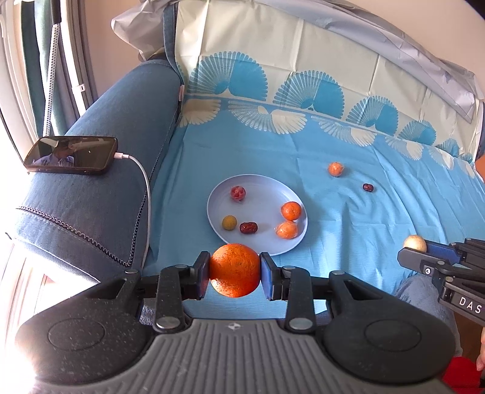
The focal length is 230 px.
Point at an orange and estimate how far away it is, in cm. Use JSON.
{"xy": [235, 265], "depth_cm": 12.9}
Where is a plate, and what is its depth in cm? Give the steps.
Position in the image: (266, 195)
Endpoints: (208, 197), (306, 229)
Span in pixels = √((306 − 208)² + (229 − 197)²) = 103 px
Actual span ≈ 19.5 cm
Distance from the camera = focal length × actual span ÷ span in pixels = 230 × 19.5 ÷ 103 = 43.5 cm
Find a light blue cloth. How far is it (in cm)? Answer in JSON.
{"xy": [357, 232], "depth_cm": 43.9}
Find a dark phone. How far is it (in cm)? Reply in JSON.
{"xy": [73, 153], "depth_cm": 26.5}
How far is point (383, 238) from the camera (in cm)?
43.1
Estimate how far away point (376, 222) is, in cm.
46.3
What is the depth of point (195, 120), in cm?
64.7
